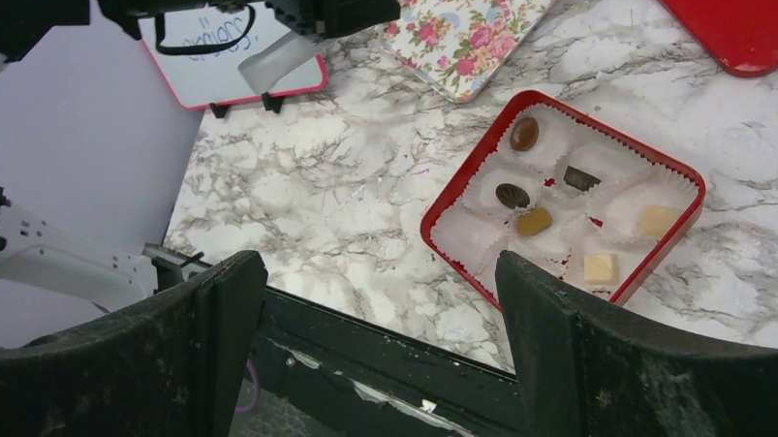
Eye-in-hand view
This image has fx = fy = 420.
**From the point of view of a person staring straight into this camera, is the red box at (528, 98) toward their left or right?
A) right
B) left**
B

**If this photo were printed and then turned round through a half circle, which side would the red box at (528, 98) be on, right or left?
A) right
B) left**
B

